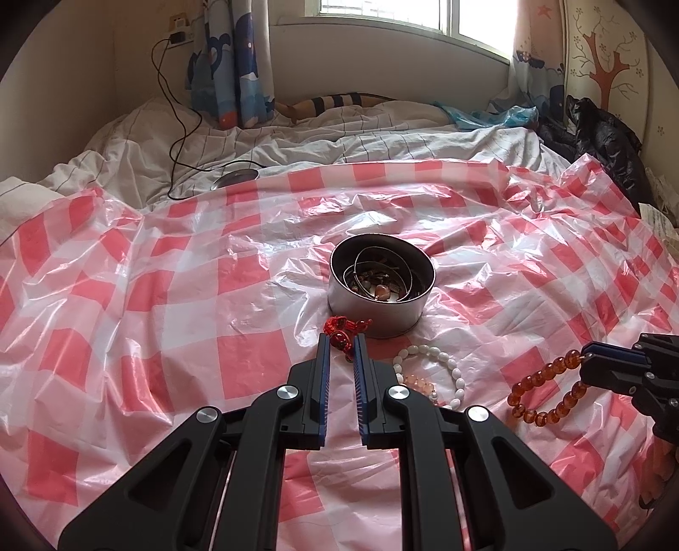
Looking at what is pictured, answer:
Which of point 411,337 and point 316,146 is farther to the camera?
point 316,146

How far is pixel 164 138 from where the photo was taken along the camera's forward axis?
1.588ft

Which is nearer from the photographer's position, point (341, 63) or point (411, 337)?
point (411, 337)

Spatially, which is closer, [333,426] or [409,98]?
[333,426]

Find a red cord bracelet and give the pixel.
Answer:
(342, 331)

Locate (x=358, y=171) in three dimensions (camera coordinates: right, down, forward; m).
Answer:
(0.037, -0.185, 0.435)

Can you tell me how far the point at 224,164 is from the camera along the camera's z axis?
521mm

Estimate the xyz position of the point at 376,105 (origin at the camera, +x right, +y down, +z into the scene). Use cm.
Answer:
(14.0, -61.2, 78.5)

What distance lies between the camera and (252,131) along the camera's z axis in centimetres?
61.4

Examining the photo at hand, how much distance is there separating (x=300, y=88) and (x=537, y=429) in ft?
3.453

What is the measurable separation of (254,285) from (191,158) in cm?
50.0

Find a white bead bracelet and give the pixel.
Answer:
[441,360]

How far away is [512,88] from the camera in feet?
2.630

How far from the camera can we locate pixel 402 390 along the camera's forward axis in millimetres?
80

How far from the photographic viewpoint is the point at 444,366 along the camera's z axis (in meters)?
0.202

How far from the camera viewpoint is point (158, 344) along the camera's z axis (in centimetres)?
19.0

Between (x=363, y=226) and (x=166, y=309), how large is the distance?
0.835ft

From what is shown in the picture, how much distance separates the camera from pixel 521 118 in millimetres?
725

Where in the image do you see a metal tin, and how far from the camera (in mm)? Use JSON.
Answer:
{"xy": [382, 314], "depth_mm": 213}

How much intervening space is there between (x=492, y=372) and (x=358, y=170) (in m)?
0.379
